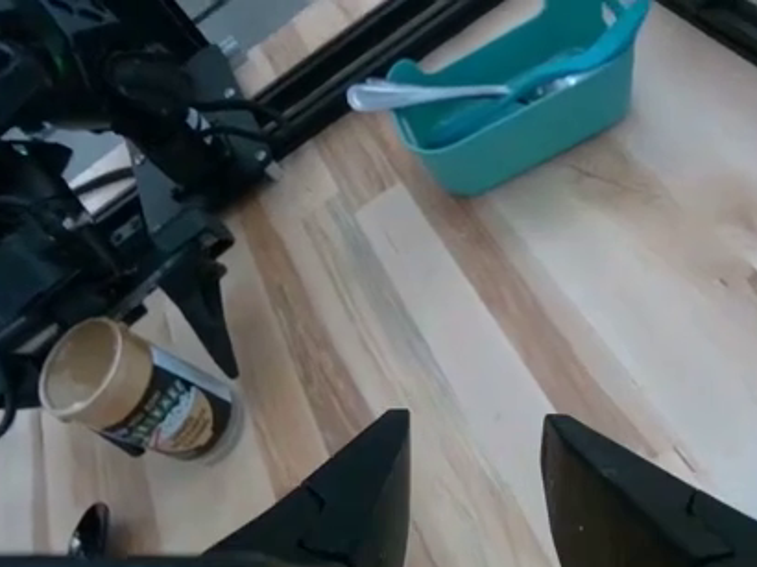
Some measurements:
Question: Suppose you trimmed away the left half of the picture. Would most of the round tan-lidded jar remain? Format: JSON
Answer: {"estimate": "no"}

Question: Which answer, right or left, is the mistaken side of the gripper where the round tan-lidded jar sits in the camera view? Format: JSON
Answer: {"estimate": "right"}

